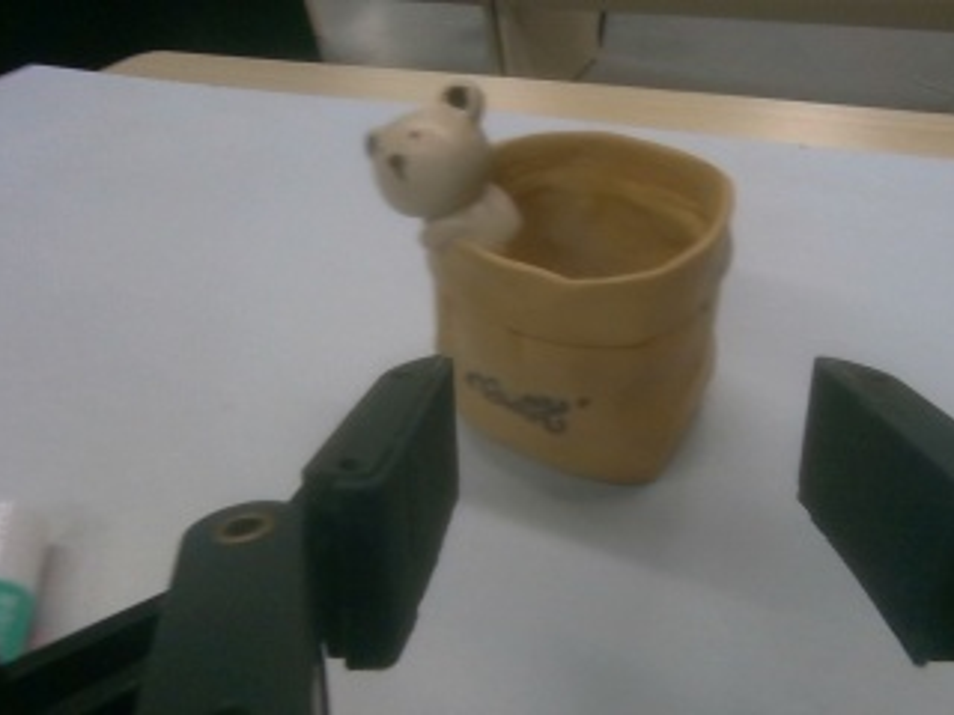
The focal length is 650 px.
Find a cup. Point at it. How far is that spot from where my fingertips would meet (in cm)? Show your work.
Where the fingertips would meet: at (622, 395), depth: about 11.2 cm
Cup: at (597, 299), depth: about 14.2 cm
Forward = object depth - fingertip depth = 14.2 - 11.2 = 3.0 cm
Right of the fingertips: about -0.3 cm
Down from the fingertips: about -1.9 cm
Distance = sqrt(forward^2 + right^2 + down^2) = sqrt(3.0^2 + (-0.3)^2 + (-1.9)^2) = 3.6 cm
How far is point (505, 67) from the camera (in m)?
1.706
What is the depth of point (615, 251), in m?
0.198
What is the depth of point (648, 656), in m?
0.155
